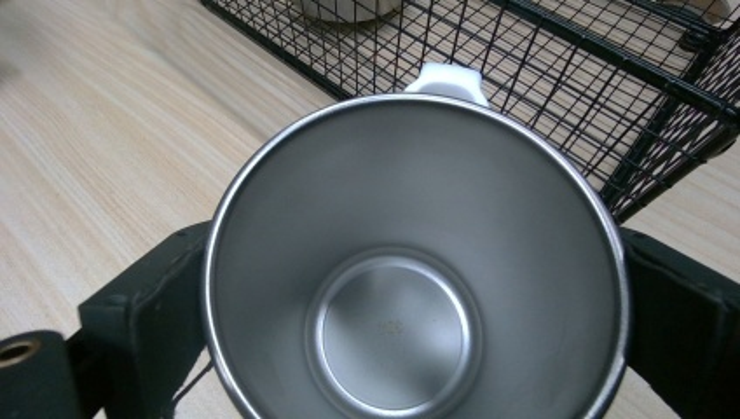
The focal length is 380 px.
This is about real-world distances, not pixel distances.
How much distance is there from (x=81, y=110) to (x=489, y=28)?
0.269m

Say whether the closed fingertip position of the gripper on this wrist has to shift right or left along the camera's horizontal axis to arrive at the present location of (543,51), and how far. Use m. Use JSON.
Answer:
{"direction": "right", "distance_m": 0.105}

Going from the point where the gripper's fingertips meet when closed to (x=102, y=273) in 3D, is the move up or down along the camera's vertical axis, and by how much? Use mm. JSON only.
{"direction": "down", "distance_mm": 25}

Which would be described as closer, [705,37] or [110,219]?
[110,219]

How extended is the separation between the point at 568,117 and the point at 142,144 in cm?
24.9

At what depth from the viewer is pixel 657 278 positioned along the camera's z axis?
0.066m

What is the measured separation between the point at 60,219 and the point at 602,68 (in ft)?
1.061

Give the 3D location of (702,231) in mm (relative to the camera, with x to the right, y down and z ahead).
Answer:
(167, 11, 189)

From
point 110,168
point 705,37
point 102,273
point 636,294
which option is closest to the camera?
point 636,294

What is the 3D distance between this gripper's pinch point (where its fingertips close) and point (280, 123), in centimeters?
14.0

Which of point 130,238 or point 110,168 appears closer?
point 130,238

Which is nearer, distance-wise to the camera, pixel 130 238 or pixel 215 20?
pixel 130 238

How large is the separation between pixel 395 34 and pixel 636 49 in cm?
15.9

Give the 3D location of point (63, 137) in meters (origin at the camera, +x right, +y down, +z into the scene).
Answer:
(-0.180, -0.043, 0.222)

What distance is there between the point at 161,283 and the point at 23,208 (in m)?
0.205

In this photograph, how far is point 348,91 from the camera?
234 mm

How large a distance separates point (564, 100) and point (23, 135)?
0.324m

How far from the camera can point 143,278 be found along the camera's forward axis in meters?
0.060

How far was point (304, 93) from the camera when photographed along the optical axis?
0.770 feet

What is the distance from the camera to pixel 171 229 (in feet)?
0.631

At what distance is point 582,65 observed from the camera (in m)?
0.241

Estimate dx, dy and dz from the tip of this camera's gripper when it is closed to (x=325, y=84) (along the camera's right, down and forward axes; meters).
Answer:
(-0.036, -0.083, 0.121)

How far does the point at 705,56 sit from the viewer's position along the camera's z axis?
0.782 feet

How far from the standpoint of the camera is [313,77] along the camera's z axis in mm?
236

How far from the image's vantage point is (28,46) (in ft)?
0.855

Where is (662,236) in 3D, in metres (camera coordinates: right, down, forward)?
(0.146, 0.014, 0.187)

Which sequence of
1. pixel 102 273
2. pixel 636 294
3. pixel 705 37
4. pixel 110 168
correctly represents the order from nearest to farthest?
1. pixel 636 294
2. pixel 102 273
3. pixel 110 168
4. pixel 705 37
